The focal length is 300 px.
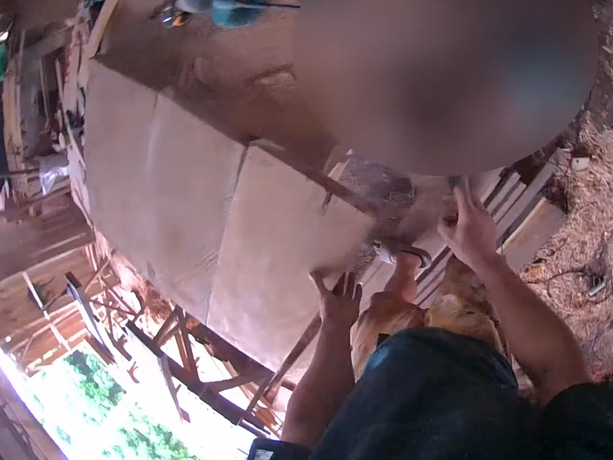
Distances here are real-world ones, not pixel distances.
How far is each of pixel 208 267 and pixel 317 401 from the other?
524mm

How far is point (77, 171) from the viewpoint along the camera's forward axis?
209.8cm

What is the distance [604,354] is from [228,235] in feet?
8.541

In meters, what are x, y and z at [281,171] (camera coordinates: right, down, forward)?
(-0.047, -0.108, 0.553)

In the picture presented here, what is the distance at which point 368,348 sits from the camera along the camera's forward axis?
1.975 ft

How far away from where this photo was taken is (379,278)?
136.6cm

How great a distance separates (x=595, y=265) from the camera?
1.063 meters

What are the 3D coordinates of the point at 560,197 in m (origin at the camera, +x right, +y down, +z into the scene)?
(1.176, -0.145, 1.024)

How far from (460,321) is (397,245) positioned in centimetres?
83.5

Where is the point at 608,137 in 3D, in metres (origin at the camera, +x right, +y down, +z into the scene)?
(1.359, -0.415, 0.789)

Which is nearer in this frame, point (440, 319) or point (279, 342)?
point (440, 319)

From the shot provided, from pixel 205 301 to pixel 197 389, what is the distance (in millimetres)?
1092

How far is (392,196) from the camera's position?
1.370m

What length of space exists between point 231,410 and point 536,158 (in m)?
2.142

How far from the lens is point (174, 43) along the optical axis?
58.1 cm

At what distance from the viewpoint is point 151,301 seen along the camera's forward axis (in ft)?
10.699

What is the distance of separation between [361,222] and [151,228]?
680 millimetres

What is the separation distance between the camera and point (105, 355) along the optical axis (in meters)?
2.770

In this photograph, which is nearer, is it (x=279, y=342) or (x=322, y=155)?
(x=322, y=155)

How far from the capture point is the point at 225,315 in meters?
0.898
